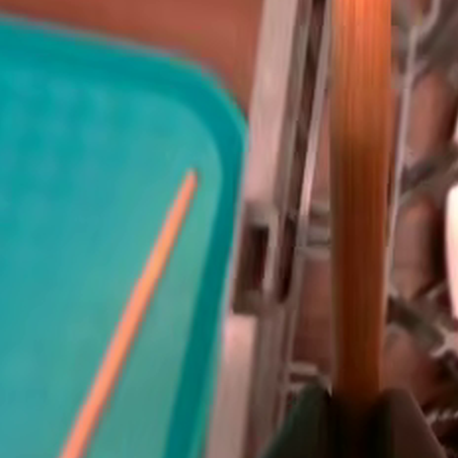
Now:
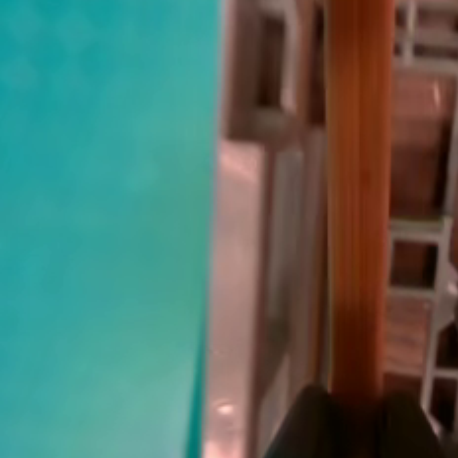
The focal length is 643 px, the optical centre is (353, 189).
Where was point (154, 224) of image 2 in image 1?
[125, 384]
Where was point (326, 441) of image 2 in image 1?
on the gripper
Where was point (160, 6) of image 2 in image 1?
[150, 204]
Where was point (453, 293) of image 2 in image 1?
hidden
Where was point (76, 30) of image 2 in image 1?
[76, 219]
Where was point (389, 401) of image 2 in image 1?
on the gripper
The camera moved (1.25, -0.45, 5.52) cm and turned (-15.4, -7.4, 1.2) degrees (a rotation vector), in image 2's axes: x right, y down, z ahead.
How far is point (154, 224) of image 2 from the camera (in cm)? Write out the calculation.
Same point in image 1: (125, 384)
Lens distortion: small
Without the rotation = (125, 384) rotated by (15.4, 7.4, -1.2) degrees = (225, 205)
Disparity in x = 225 - 154 = 71 px
Pixels from centre = 225 - 353 = -128 px
Depth = (focal length * move right - pixels from centre * move ahead) / disparity = (643 * 1.25 - (-128) * 5.52) / 71 = (803.75 - (-706.56)) / 71 = 1510.31 / 71 = 21.3 cm
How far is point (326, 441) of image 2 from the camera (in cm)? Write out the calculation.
Same point in image 1: it moves with the camera, so can't triangulate
Depth by eye: about 7.8 cm
